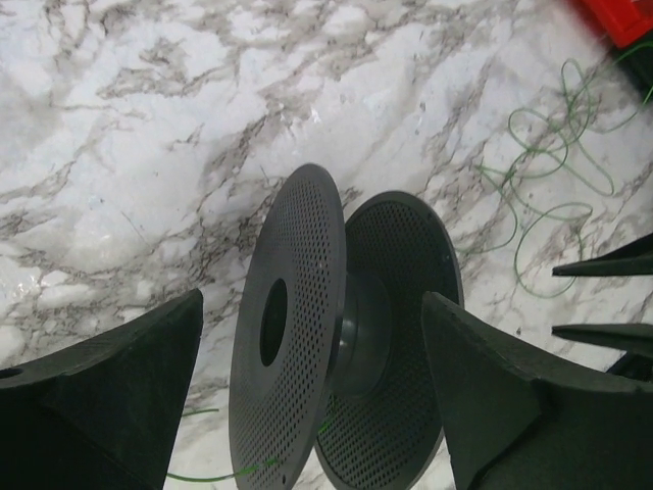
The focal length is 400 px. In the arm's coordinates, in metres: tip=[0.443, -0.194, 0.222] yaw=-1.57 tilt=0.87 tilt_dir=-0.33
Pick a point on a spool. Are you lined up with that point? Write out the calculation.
Spool: at (296, 337)
Where the gripper would land if lowered straight down: (237, 258)
Error right in the picture ≈ 0.010 m
Error up in the picture ≈ -0.029 m
Picture right, in the arm's axes = (cos(yaw), sin(yaw)) = (cos(-1.57), sin(-1.57)) = (0.001, -1.000)
Picture up, in the arm's axes = (-sin(yaw), cos(yaw)) = (1.000, 0.001)
Move = error right * picture right + error up * picture up = 0.010 * (0.001, -1.000) + (-0.029) * (1.000, 0.001) = (-0.029, -0.010) m
Target = tip + move = (0.443, -0.194) + (-0.029, -0.010) = (0.414, -0.204) m
Length of the move = sqrt((-0.029)^2 + (-0.010)^2) = 0.031 m
Lined up (within 0.02 m)? 0.031 >= 0.02, so no
